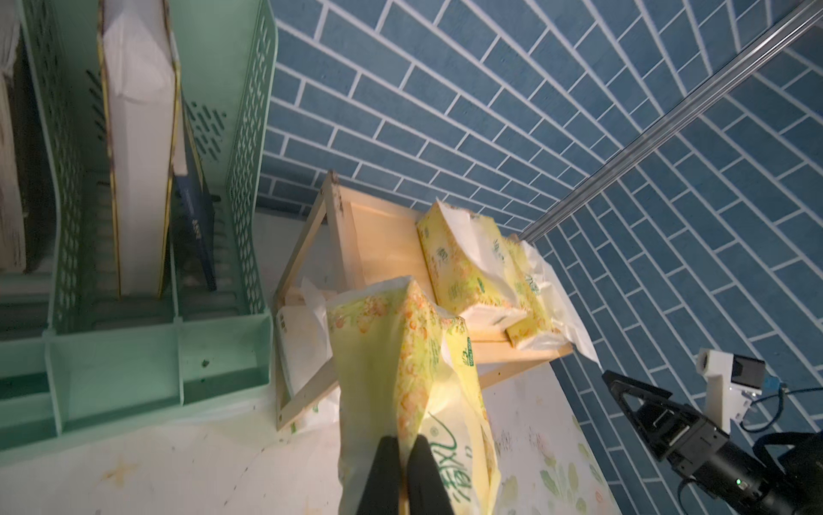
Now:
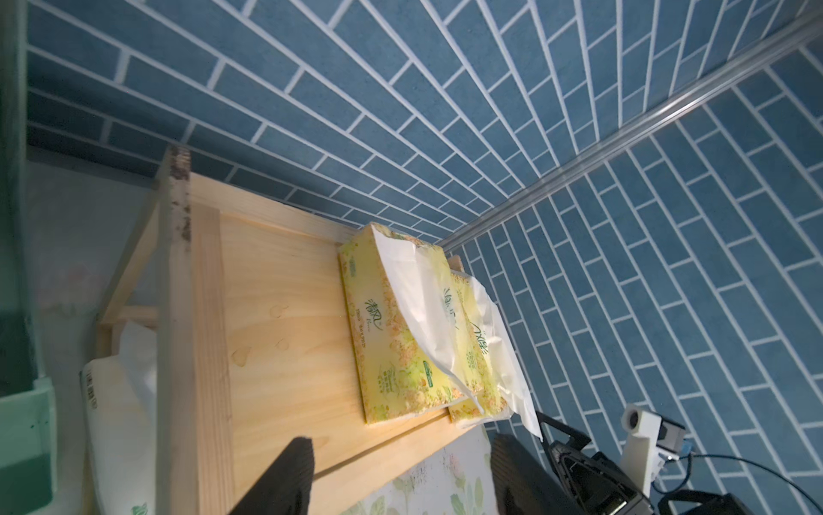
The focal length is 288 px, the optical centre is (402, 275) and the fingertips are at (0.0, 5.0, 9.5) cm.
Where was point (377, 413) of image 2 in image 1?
[448, 312]
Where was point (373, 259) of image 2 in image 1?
[439, 221]
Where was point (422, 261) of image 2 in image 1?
[475, 225]
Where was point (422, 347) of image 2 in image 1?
[475, 268]
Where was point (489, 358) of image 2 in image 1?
[541, 299]
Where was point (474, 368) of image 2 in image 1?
[522, 294]
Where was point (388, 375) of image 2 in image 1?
[454, 288]
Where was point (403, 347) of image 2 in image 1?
[462, 269]
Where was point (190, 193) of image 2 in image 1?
[340, 191]
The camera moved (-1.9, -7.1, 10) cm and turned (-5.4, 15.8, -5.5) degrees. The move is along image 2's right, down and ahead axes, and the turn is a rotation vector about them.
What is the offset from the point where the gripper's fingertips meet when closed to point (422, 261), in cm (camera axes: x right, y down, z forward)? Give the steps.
In image 1: (475, 225)
Lens distortion: small
Corrected for the turn = (475, 225) rotated by (5.4, -15.8, 5.5) degrees = (400, 202)
Disparity in y = 202 - 261 = -59 px
Pixels from centre = 202 - 275 = -73 px
Depth = (focal length * move down - pixels from centre * move ahead) / disparity = (288 * (-7.1) - (-73) * 10) / (-59) = (-2044.8 - (-730)) / (-59) = -1314.8 / (-59) = 22.3 cm
Right of the camera = (x - centre x) * depth / focal length = (422 - 402) * 22.3 / 288 = 1.5 cm
Down from the camera = (y - centre y) * depth / focal length = (261 - 275) * 22.3 / 288 = -1.1 cm
Offset = (right, down, depth) - fingertips = (1.5, -1.1, 22.3) - (0.0, 5.0, 9.5) = (1.5, -6.1, 12.8) cm
Is that point where the fingertips would close? no
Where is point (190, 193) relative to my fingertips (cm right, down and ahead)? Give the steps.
In image 1: (340, 191)
Lens distortion: small
Corrected for the turn = (340, 191) rotated by (5.4, -15.8, 5.5) degrees = (257, 139)
Disparity in x = 257 - 190 = 67 px
Pixels from centre = 257 - 402 = -145 px
Depth = (focal length * move right - pixels from centre * move ahead) / disparity = (288 * (-1.9) - (-145) * 10) / 67 = (-547.2 - (-1450)) / 67 = 902.8 / 67 = 13.5 cm
Right of the camera: about -9.9 cm
Down from the camera: about -3.6 cm
Offset = (right, down, depth) - fingertips = (-9.9, -3.6, 13.5) - (0.0, 5.0, 9.5) = (-9.9, -8.6, 4.0) cm
Is that point where the fingertips would close? no
